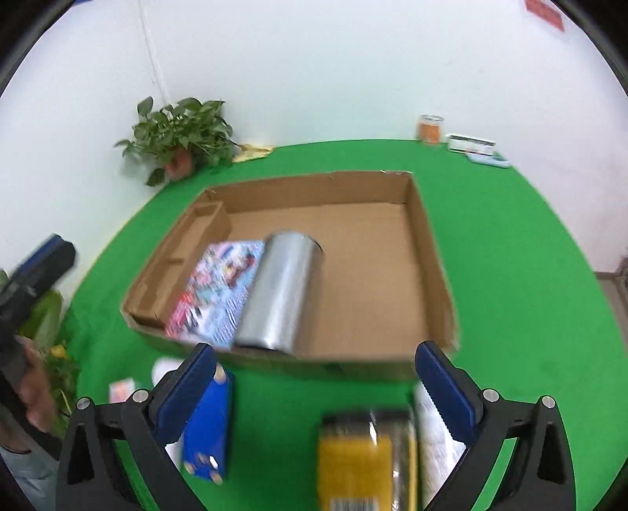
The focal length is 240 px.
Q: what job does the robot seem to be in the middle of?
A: it looks like items are being packed into or taken out of a cardboard box.
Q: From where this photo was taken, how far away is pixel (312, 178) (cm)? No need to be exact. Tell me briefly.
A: Estimated at 43cm.
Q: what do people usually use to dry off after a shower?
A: a towel
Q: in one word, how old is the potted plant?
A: unknown
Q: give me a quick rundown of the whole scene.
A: an open cardboard box sits on a green surface, holding a silvery cylinder and a colourful printed item. more items, including a blue one and a yellow one, lie closer to the camera near two dark gripper fingers. a leafy potted plant and a few small things are along the back by a white wall.
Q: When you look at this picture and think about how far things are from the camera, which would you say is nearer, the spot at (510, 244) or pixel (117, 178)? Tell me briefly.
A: Pretty sure it's the spot at (510, 244).
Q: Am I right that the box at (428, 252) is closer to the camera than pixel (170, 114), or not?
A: yes
